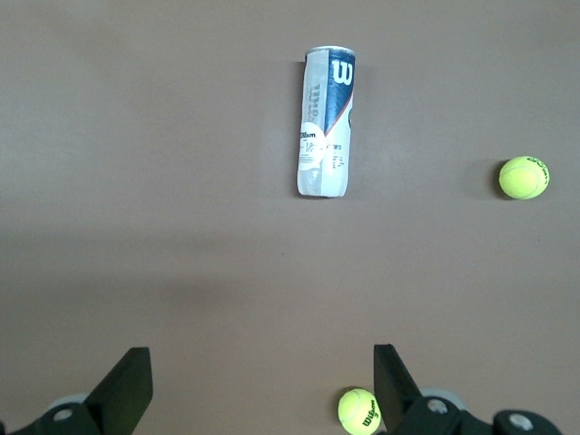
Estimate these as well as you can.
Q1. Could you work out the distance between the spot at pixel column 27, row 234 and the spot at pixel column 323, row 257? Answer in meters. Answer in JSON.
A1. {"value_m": 0.472}

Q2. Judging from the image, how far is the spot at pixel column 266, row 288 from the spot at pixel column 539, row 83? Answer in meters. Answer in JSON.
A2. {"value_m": 0.557}

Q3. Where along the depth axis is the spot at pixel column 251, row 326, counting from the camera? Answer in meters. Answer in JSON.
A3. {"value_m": 0.625}

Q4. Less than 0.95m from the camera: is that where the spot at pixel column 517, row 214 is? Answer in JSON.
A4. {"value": true}

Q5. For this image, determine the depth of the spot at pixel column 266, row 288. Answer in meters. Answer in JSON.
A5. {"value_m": 0.621}

